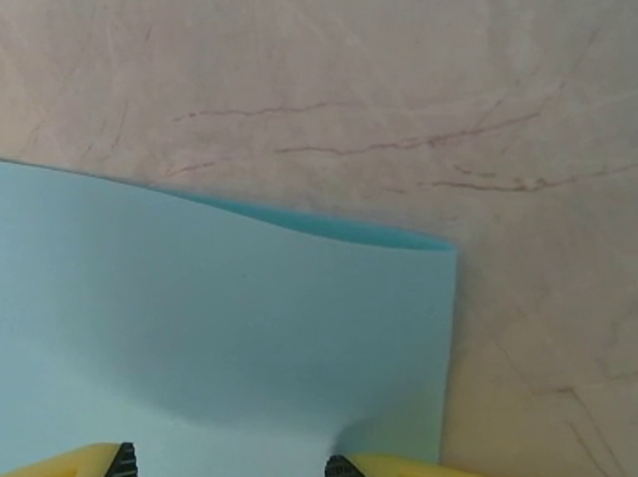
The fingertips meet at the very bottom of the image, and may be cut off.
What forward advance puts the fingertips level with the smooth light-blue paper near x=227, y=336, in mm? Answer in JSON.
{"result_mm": 8}
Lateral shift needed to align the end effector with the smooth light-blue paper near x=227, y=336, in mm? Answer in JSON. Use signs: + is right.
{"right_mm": -2}
